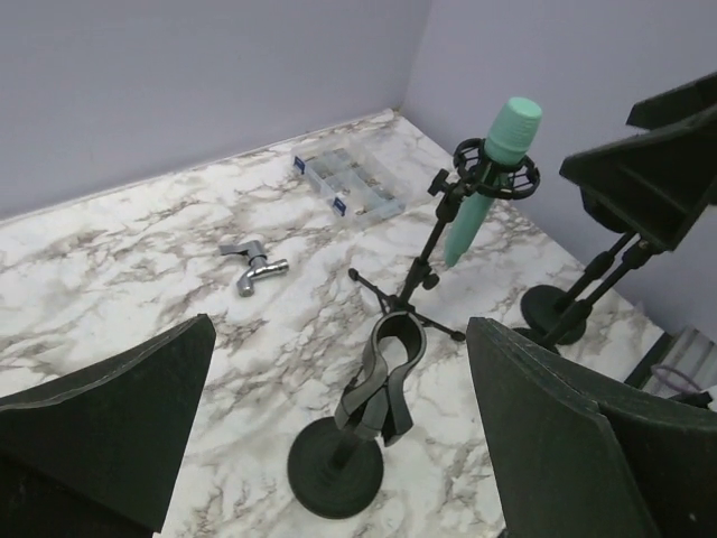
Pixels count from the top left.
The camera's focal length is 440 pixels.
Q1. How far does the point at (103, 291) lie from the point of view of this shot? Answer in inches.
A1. about 22.6 in

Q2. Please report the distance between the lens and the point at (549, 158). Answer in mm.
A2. about 830 mm

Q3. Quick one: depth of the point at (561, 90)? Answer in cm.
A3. about 76.3 cm

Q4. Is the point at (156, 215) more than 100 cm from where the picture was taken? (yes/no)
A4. no

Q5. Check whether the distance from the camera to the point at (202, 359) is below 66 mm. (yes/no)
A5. no

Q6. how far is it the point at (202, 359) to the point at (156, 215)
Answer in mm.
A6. about 607 mm

